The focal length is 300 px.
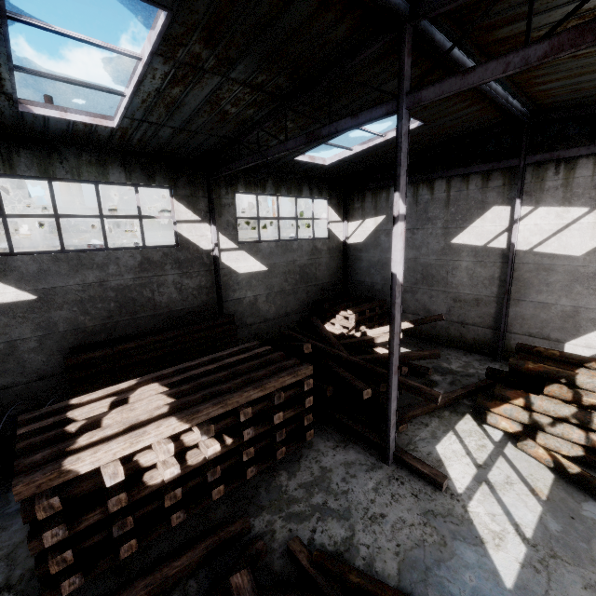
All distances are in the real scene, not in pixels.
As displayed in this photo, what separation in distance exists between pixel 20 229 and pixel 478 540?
5446cm

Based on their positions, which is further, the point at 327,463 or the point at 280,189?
the point at 280,189

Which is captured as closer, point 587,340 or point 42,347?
point 42,347

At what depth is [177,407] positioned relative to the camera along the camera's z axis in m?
5.64

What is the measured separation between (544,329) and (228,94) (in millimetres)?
12458

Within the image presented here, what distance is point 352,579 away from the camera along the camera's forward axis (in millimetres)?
4238

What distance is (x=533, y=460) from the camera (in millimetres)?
6707

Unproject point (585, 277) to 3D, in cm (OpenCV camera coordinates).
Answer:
(924, -64, 959)

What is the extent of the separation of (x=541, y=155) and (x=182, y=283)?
42.9 feet

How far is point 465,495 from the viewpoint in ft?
19.3

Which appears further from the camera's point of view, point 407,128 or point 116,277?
point 116,277

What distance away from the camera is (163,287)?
35.0 feet

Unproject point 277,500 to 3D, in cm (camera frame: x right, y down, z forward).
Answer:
(-42, 401, 591)

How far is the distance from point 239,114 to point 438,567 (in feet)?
33.9

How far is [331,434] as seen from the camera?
25.6 feet

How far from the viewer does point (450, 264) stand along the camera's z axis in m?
12.7

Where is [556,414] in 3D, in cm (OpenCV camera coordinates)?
(590, 267, 680)

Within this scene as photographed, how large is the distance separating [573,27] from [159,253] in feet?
35.4

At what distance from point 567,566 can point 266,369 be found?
6021 millimetres

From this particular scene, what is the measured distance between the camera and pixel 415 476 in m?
6.38

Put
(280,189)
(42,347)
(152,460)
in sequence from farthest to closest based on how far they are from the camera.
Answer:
1. (280,189)
2. (42,347)
3. (152,460)

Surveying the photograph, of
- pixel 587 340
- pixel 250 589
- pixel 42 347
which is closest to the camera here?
pixel 250 589

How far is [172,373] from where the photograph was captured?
23.4 ft
